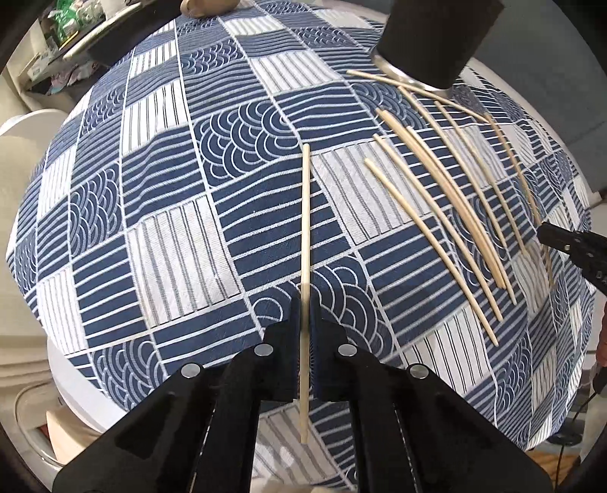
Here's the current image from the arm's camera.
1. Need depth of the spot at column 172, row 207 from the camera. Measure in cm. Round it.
Looks like 14 centimetres.
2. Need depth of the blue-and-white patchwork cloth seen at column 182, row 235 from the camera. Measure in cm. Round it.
Looks like 14 centimetres.
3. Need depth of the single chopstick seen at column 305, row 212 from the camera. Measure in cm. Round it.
Looks like 15 centimetres.
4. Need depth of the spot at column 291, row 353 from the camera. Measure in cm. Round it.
Looks like 8 centimetres.
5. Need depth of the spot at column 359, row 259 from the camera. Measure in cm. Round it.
Looks like 14 centimetres.
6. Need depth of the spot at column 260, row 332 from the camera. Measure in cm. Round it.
Looks like 13 centimetres.
